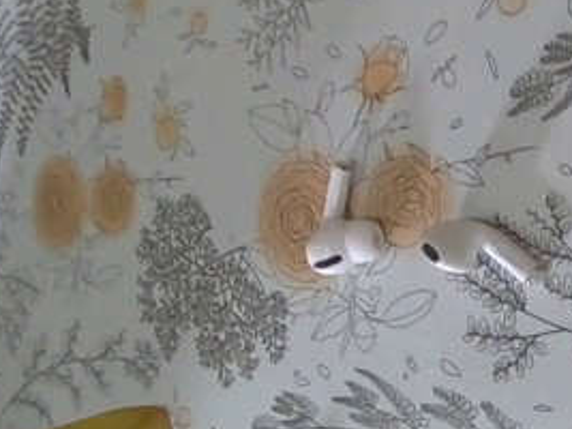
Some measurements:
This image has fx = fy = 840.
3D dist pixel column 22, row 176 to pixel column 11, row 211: 1.8 cm
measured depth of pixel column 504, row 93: 21.6 cm
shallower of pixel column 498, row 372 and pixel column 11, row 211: pixel column 498, row 372
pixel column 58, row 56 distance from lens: 37.8 cm
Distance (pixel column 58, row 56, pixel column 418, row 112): 20.0 cm
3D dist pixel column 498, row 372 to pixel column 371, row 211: 6.0 cm
